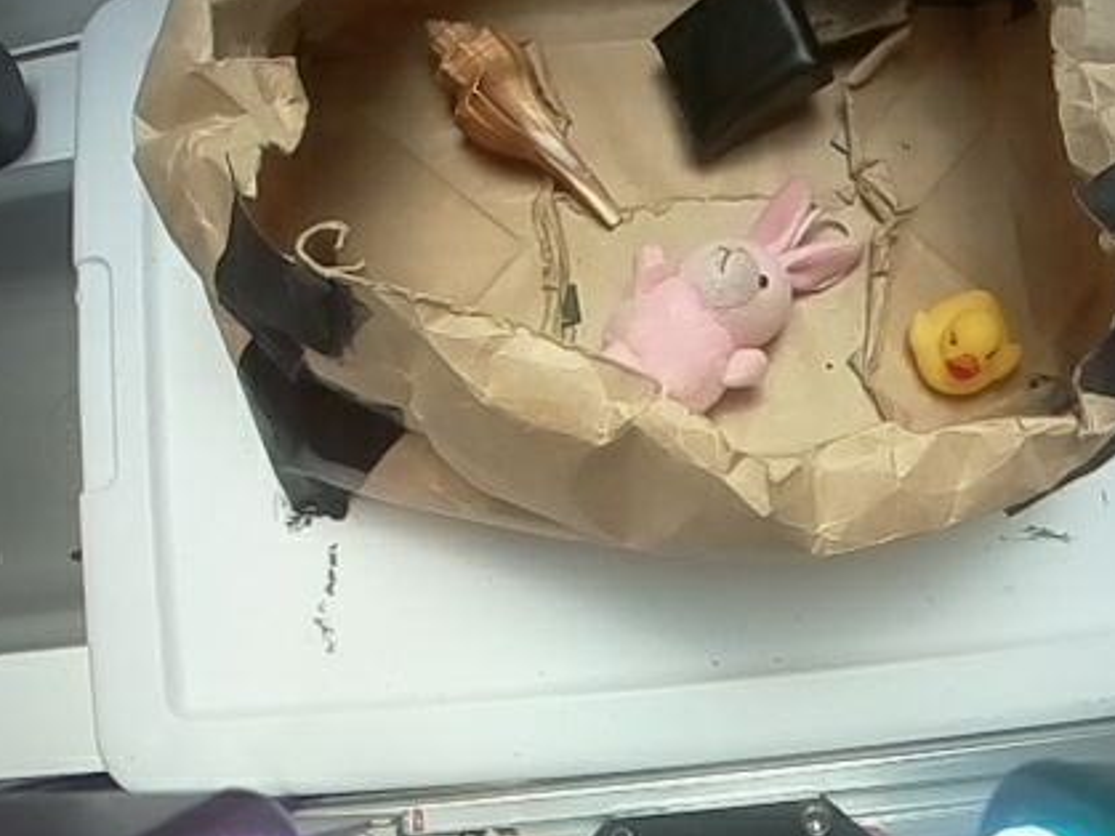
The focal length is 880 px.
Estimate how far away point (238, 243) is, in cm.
19.4
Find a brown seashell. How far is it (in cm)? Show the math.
Position in the image: (509, 110)
Endpoints: (481, 148), (552, 107)
Apparent size = √((552 − 481)² + (148 − 107)²) = 82 px
Physical size ≈ 2.8 cm
Distance = focal length × physical size ÷ apparent size = 880 × 2.8 ÷ 82 = 30.0 cm
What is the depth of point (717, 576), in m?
0.295
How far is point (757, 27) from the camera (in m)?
0.271
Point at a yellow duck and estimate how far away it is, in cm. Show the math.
Position in the image: (961, 347)
Endpoints: (917, 367), (1007, 326)
Apparent size = √((1007 − 917)² + (367 − 326)²) = 99 px
Physical size ≈ 3.0 cm
Distance = focal length × physical size ÷ apparent size = 880 × 3.0 ÷ 99 = 26.7 cm
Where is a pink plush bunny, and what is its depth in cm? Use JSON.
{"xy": [717, 310], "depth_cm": 27.1}
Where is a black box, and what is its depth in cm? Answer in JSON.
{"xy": [743, 49], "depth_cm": 27.5}
